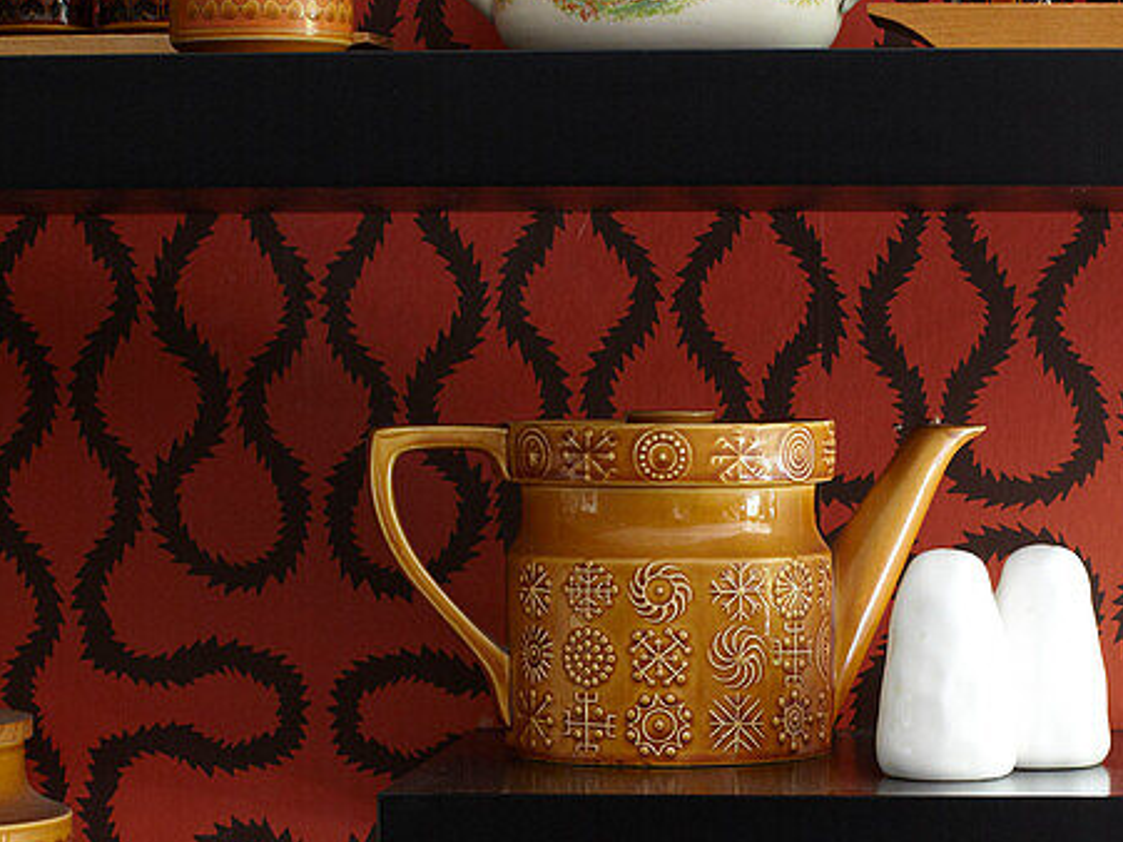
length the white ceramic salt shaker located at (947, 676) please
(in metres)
0.10
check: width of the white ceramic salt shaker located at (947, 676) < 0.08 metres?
Yes
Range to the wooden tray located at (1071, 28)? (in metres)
1.62
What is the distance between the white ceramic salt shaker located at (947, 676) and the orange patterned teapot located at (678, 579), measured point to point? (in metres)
0.12
